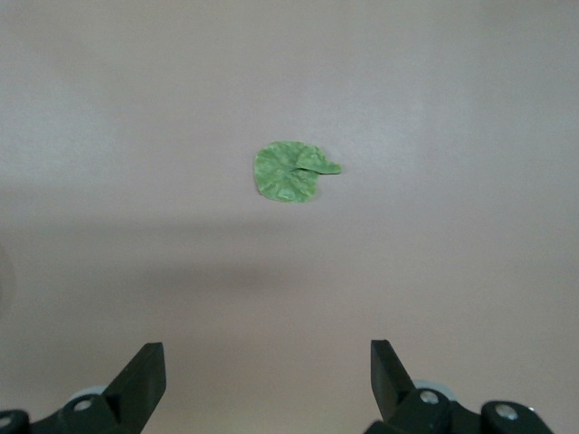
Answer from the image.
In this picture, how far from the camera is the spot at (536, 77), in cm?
It's 56.9cm away.

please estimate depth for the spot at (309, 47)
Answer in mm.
I'd estimate 574mm.

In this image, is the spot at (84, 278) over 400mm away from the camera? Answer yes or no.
yes

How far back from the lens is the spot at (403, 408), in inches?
Around 4.0in.

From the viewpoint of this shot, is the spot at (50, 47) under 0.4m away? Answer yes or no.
no

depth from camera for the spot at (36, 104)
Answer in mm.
Looks like 598mm.

